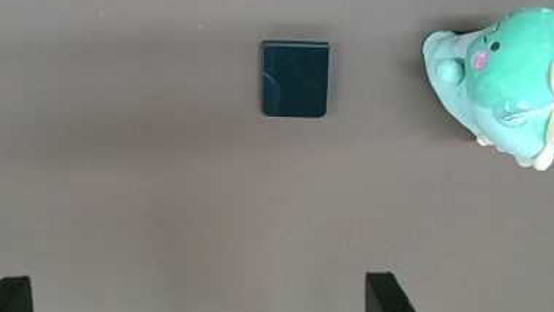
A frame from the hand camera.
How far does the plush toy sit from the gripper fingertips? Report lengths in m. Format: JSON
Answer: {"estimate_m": 0.363}
